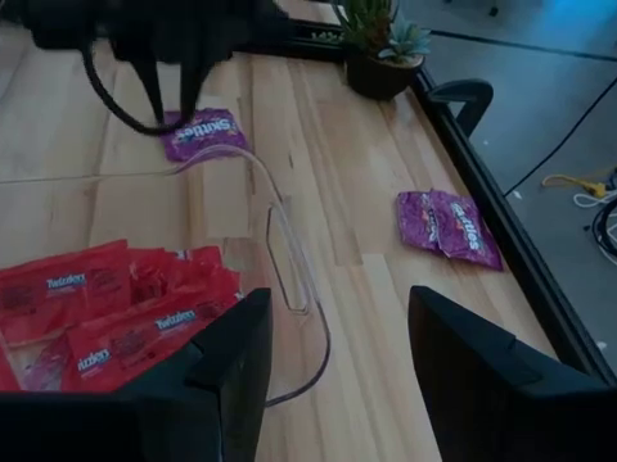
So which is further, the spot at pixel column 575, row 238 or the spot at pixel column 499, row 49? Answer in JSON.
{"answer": "spot at pixel column 499, row 49"}
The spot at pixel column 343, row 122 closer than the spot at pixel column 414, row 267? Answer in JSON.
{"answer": false}
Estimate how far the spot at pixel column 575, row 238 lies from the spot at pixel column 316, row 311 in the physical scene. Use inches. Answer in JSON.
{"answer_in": 77.0}
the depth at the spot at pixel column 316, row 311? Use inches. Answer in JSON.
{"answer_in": 13.3}
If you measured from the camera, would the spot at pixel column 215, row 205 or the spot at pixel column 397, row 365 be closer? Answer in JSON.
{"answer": "spot at pixel column 397, row 365"}
